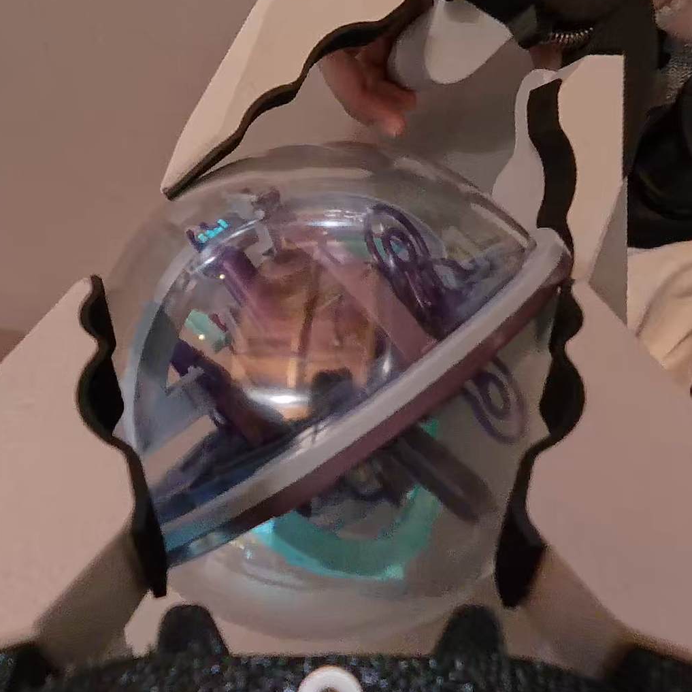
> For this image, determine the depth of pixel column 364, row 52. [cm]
about 21.7 cm
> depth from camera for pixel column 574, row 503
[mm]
about 75 mm
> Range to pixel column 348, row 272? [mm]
about 127 mm
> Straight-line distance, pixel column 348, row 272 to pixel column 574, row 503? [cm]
about 7.2 cm
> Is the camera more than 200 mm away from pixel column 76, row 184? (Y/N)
Y
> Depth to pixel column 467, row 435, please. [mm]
about 128 mm
